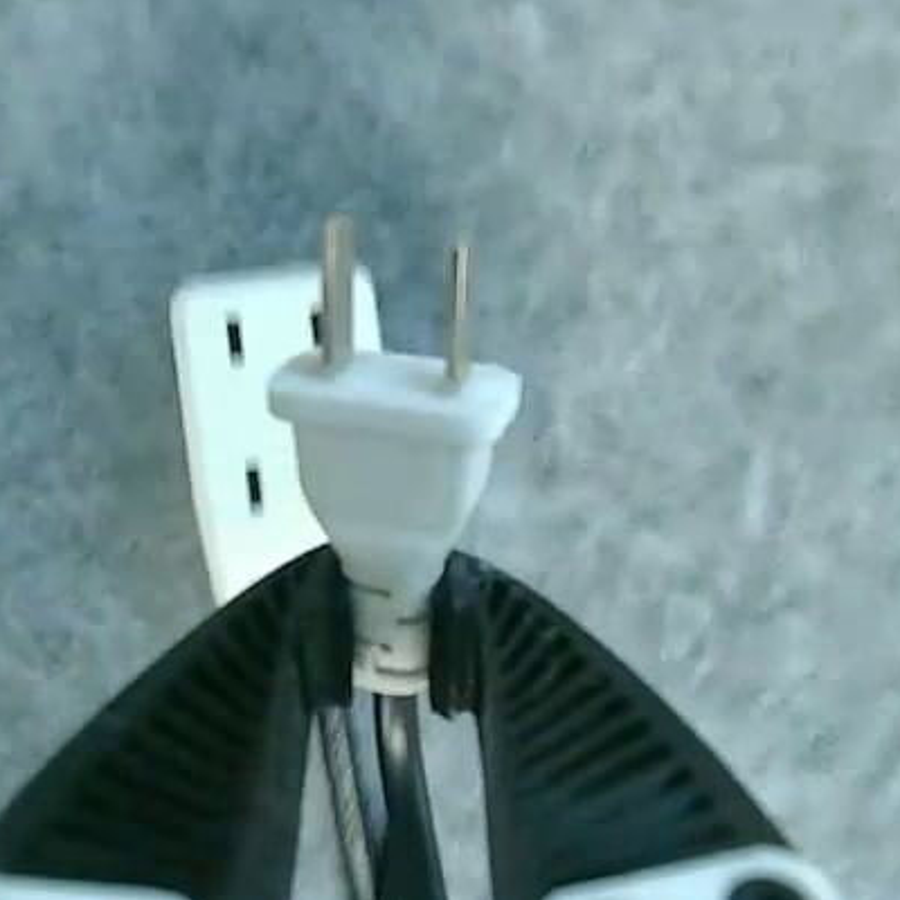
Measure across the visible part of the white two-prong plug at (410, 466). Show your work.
Actual size ≈ 2.1 cm
Edges: (294, 428), (482, 490)
Apparent size = √((482 − 294)² + (490 − 428)²) = 198 px
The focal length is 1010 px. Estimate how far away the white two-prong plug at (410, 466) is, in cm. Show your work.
Depth = focal length × actual size / apparent size = 1010 × 2.1 / 198 = 10.7 cm
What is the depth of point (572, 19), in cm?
16.9
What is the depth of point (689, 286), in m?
0.17
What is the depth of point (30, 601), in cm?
14.7
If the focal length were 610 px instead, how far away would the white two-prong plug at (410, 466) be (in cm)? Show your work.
Depth = focal length × actual size / apparent size = 610 × 2.1 / 198 = 6.5 cm
